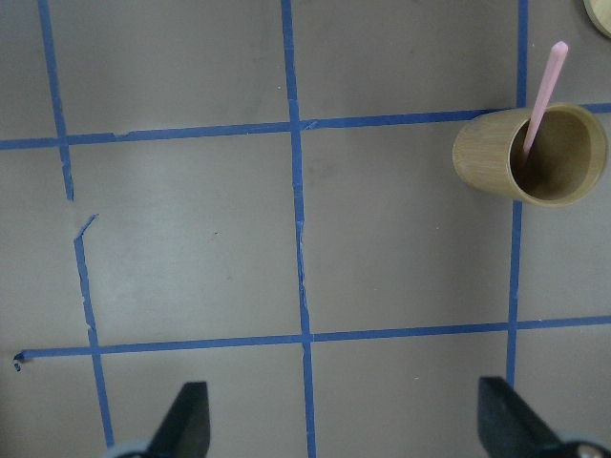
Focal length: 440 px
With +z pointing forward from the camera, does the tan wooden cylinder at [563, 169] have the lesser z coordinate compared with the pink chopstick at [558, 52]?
no

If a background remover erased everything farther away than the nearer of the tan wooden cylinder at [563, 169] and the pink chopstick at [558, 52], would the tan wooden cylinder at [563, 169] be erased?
yes

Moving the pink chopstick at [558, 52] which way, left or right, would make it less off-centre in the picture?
left

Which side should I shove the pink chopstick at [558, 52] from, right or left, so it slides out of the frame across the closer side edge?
left

